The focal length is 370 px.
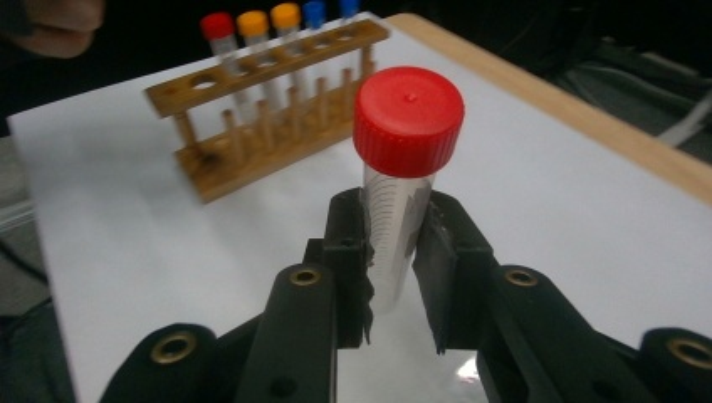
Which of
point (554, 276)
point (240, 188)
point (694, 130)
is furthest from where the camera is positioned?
point (694, 130)

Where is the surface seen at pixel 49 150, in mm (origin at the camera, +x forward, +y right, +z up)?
(368, -311, 52)

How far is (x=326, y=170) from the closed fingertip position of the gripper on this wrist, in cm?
25.1

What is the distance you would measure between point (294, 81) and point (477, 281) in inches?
12.32

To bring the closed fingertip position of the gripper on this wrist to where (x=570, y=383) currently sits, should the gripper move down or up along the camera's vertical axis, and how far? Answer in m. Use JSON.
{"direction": "down", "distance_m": 0.016}

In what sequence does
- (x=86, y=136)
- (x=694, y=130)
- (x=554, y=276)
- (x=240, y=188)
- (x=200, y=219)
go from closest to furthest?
(x=554, y=276) < (x=200, y=219) < (x=240, y=188) < (x=86, y=136) < (x=694, y=130)

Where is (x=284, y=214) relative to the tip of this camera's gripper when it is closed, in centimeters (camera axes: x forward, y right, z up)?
(20.8, -7.1, -0.5)

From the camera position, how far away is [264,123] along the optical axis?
0.323 metres

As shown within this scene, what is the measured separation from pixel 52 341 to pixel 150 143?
0.197 m

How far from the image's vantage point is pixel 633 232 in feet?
1.043

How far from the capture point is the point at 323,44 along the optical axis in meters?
0.361

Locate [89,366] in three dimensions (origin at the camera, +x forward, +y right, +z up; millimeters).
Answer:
(234, -171, -107)

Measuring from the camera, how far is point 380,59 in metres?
0.503

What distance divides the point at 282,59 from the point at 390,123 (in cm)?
30.9

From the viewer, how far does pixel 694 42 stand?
1.653m

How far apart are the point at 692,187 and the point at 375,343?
382 mm

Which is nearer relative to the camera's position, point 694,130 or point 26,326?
point 26,326

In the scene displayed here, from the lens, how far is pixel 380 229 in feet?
0.275

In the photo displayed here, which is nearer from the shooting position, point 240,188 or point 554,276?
point 554,276

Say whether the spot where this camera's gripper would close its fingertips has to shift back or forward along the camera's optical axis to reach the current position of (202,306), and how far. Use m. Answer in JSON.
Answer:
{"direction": "forward", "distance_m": 0.151}

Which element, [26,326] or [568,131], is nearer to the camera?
[26,326]

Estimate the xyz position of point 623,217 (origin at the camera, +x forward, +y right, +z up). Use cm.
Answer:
(32.8, 24.3, -1.5)

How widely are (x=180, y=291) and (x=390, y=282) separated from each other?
0.731 feet

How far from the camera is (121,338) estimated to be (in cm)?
24.6

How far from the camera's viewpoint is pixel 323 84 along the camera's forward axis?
341mm

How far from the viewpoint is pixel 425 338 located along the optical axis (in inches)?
9.93

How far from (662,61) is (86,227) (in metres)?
2.363
